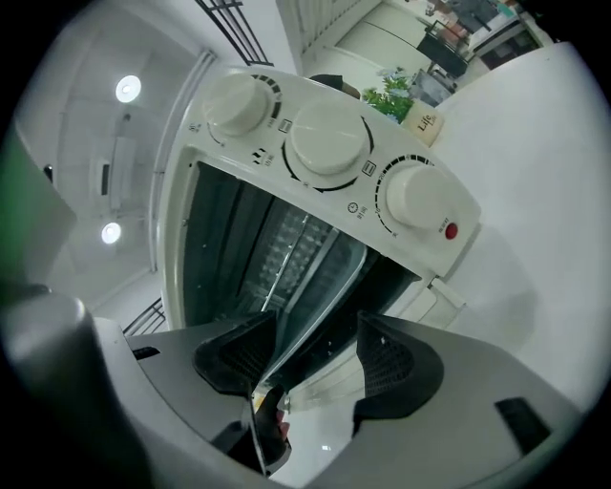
Query: Would the surface at (326, 230) be more than 0.76 metres from the camera in this shot?
a) No
b) Yes
Result: a
Query: Would the surface at (283, 322) be more than 0.7 metres from the camera in this shot?
a) No
b) Yes
Result: a
Query: Would the surface at (238, 303) be more than 0.2 metres from the camera in this shot?
a) No
b) Yes
Result: b
Query: Would the rack at (286, 244) be more than 0.62 metres from the camera in this shot?
a) No
b) Yes
Result: a
